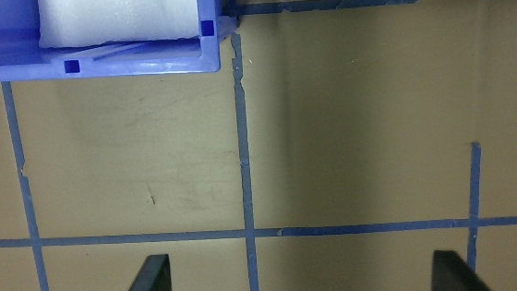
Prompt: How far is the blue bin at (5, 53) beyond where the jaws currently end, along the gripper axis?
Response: 20.5 centimeters

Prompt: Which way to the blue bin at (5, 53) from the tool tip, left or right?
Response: left

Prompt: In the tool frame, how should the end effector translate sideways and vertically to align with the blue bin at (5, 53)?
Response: left 23.0 centimeters / up 8.3 centimeters

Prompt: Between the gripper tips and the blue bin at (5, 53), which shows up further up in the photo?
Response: the blue bin at (5, 53)

